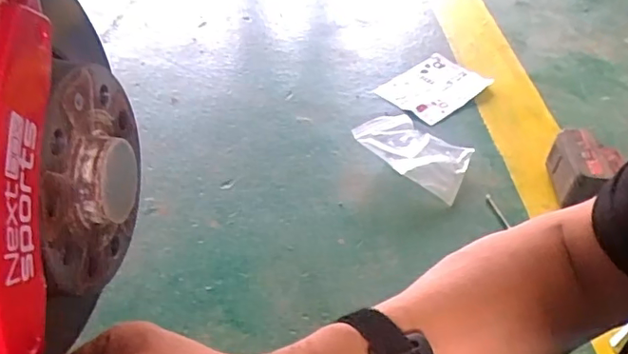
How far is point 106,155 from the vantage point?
0.329m

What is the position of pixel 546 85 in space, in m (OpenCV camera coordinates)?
(0.435, -0.171, 1.010)

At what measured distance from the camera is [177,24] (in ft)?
3.662

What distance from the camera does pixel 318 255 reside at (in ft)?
2.342

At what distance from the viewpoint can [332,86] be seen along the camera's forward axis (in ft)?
3.230

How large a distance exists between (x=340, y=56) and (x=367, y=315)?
0.804 metres

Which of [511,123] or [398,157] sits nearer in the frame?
[398,157]

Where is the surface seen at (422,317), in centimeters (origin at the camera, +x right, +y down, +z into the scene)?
(6.2, 8.0, 30.8)

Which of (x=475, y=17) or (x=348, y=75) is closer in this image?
(x=348, y=75)

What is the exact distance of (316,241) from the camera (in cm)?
73.1

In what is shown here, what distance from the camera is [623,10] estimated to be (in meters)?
1.212

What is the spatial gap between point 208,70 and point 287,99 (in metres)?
0.175

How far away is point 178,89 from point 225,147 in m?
0.186

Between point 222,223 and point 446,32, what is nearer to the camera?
point 222,223

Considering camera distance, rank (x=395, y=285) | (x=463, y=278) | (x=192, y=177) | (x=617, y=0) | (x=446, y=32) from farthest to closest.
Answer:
(x=617, y=0)
(x=446, y=32)
(x=192, y=177)
(x=395, y=285)
(x=463, y=278)

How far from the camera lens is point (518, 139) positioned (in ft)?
2.911

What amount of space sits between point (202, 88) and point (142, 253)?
1.223 ft

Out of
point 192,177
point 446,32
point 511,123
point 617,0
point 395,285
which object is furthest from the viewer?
point 617,0

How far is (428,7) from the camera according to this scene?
3.928 ft

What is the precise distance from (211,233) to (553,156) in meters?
0.521

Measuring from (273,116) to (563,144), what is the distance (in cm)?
45.8

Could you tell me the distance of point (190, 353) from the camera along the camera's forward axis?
26.2cm

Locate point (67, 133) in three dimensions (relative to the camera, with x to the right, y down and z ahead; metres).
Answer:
(-0.142, -0.025, 0.310)
